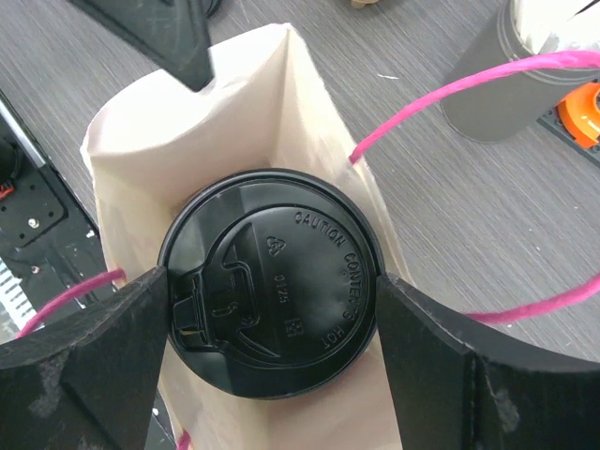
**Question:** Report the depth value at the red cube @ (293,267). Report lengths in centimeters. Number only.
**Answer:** Not in this picture.

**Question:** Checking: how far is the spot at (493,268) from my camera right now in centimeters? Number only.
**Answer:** 45.0

